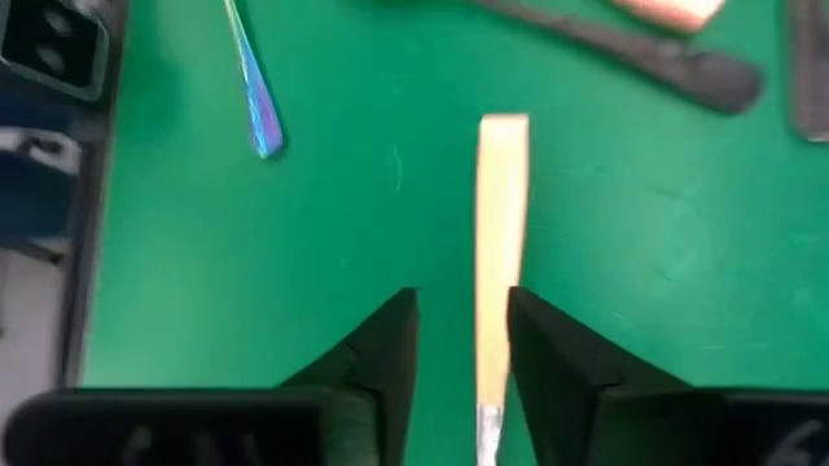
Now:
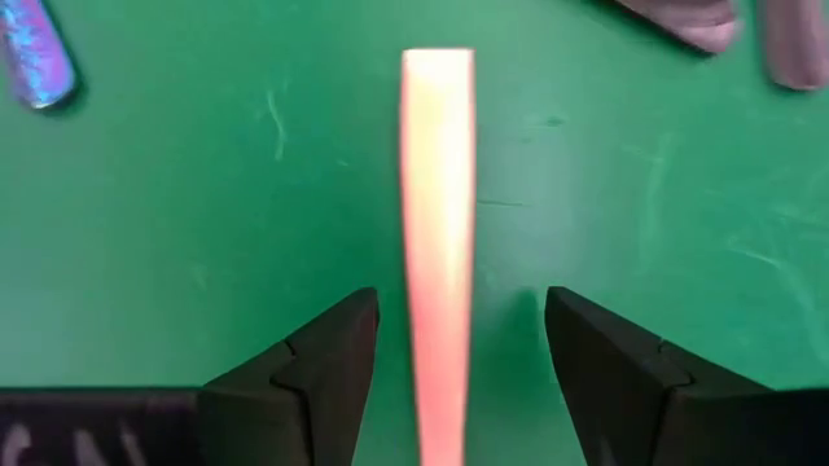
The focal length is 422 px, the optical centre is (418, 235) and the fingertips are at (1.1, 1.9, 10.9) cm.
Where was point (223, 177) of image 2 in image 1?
[363, 204]
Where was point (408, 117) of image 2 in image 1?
[480, 165]
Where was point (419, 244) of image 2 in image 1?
[482, 260]
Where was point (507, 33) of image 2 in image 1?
[568, 100]
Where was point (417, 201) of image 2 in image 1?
[482, 228]
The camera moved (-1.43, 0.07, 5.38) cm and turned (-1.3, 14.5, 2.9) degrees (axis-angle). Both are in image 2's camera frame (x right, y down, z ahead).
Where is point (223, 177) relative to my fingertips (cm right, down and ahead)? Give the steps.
Match in image 1: (363, 204)
Lens distortion: small, but the shift is too small to rely on once the turn is undone
Depth ≈ 12.0 cm
Right of the camera = (x - centre x) × depth / focal length = (223 - 418) × 12.0 / 422 = -5.5 cm
Down from the camera = (y - centre y) × depth / focal length = (177 - 235) × 12.0 / 422 = -1.6 cm
From the fingertips = (right, down, depth) - fingertips = (-5.5, -1.6, 12.0) - (1.1, 1.9, 10.9) = (-6.6, -3.5, 1.1) cm
Between the fingers? no
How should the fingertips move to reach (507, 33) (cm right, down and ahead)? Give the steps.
Match in image 1: (568, 100)
Lens distortion: small
With the camera's turn undone = (568, 100) rotated by (1.3, -14.5, -2.9) degrees = (449, 92)
Shift in y = 92 - 33 = 59 px
Pixels from centre = 92 - 235 = -143 px
Depth = (focal length × move down - pixels from centre × move ahead) / shift = (422 × 0.07 - (-143) × 5.38) / 59 = (29.54 - (-769.34)) / 59 = 798.88 / 59 = 13.5 cm
Right of the camera = (x - centre x) × depth / focal length = (507 - 418) × 13.5 / 422 = 2.8 cm
Down from the camera = (y - centre y) × depth / focal length = (33 - 235) × 13.5 / 422 = -6.5 cm
From the fingertips = (right, down, depth) - fingertips = (2.8, -6.5, 13.5) - (1.1, 1.9, 10.9) = (1.7, -8.4, 2.6) cm
Between the fingers? no
